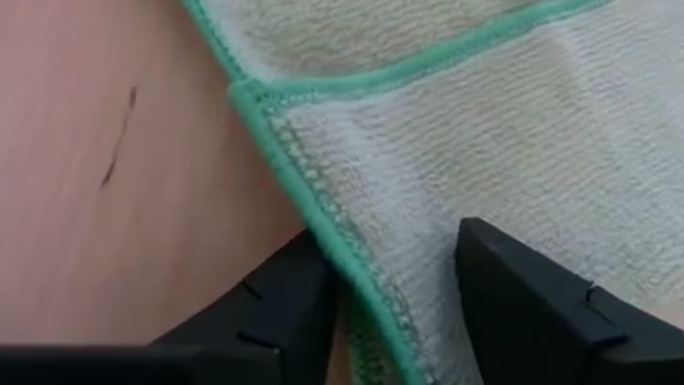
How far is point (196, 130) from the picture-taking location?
10.4 cm

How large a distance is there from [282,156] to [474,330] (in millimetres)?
48

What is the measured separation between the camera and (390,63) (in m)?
0.115

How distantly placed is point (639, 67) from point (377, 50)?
0.248ft

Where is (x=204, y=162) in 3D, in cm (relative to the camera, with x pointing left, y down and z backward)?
(2.7, -0.6, -10.3)

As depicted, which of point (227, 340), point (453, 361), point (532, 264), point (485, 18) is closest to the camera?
point (227, 340)

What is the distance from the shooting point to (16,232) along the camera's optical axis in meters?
0.093

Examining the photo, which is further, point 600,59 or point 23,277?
point 600,59

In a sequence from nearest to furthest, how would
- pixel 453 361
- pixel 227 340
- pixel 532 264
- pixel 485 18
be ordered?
pixel 227 340 < pixel 532 264 < pixel 453 361 < pixel 485 18

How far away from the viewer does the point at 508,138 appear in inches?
4.73

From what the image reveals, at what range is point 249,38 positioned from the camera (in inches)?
4.21

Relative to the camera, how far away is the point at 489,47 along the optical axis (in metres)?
0.124

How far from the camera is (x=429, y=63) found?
0.387ft

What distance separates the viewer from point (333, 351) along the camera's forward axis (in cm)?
10.3

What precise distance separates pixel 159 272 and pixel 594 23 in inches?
4.85

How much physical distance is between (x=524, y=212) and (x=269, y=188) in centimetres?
5.8

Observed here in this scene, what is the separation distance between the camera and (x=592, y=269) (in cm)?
12.0

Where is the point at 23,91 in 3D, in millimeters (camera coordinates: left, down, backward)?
(59, -19, -97)

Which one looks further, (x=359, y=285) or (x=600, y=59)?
(x=600, y=59)

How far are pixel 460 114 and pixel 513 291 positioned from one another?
0.051 meters

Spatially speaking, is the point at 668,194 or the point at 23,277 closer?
the point at 23,277

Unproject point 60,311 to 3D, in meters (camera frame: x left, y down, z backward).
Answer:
(0.049, 0.021, -0.093)
